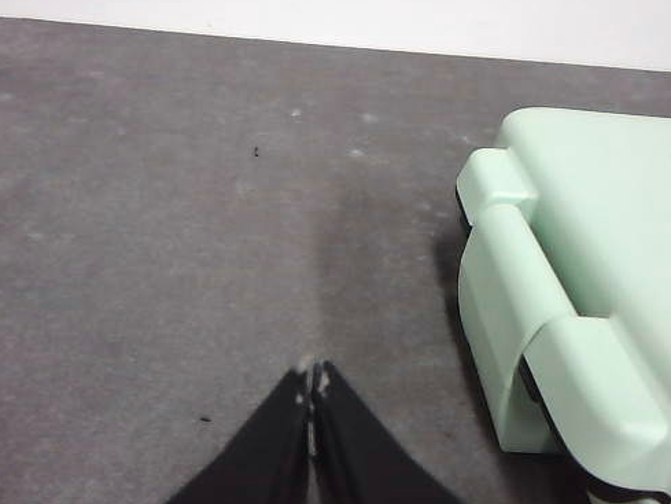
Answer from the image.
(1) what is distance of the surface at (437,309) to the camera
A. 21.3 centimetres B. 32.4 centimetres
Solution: B
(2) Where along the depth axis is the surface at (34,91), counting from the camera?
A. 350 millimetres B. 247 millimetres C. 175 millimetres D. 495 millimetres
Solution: D
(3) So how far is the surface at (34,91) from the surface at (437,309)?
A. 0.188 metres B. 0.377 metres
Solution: B
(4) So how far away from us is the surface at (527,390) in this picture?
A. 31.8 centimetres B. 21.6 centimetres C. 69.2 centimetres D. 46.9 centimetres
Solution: B
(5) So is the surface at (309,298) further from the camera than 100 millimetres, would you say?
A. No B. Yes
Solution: B
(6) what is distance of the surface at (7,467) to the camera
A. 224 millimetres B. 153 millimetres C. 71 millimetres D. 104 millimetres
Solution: A
